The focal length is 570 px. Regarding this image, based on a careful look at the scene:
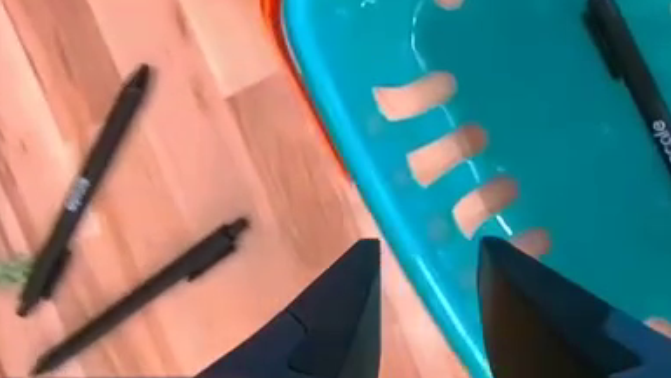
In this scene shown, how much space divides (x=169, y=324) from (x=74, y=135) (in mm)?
106

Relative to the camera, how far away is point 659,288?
0.753ft

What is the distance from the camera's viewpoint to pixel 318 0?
0.521 feet

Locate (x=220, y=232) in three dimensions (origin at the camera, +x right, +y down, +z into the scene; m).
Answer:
(-0.053, 0.020, 0.271)

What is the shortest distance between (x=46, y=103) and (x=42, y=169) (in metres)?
0.03

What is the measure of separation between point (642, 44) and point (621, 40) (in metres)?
0.01

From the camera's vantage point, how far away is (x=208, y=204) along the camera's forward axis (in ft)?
0.91

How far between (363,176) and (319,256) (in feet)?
0.40

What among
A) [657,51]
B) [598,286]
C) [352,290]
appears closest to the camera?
[352,290]

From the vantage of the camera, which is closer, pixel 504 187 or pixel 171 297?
pixel 504 187

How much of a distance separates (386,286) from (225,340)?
8.5cm

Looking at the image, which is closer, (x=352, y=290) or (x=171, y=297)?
(x=352, y=290)

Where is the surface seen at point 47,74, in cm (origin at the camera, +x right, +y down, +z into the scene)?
(-14.3, -5.8, 29.0)

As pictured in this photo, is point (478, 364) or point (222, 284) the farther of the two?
point (222, 284)

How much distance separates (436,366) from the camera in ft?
0.85

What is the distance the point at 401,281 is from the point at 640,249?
10.4 cm

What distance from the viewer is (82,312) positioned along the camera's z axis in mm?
301

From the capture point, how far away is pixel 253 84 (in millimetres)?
264

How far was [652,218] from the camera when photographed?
0.23 meters

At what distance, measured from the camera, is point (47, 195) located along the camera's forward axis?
29.9 cm

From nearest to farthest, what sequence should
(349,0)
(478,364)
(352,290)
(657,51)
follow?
(352,290)
(478,364)
(349,0)
(657,51)

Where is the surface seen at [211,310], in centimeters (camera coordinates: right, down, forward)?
(-6.0, 5.9, 28.4)

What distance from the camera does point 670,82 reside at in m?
0.22
